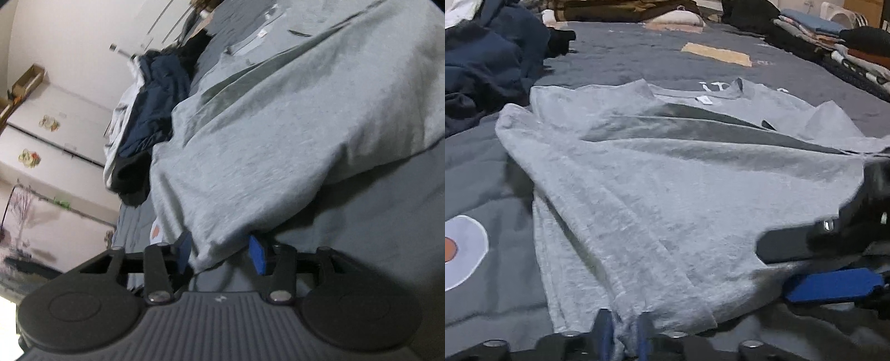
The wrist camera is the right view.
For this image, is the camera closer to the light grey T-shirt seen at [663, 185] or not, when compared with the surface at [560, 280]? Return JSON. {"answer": false}
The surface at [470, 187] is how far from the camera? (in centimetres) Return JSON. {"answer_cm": 24.7}
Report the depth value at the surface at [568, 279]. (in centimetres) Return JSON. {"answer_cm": 16.7}
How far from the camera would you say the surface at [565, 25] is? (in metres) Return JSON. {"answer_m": 1.188}
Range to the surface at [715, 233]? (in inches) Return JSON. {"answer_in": 8.1}
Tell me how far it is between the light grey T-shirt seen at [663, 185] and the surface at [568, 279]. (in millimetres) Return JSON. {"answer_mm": 100}
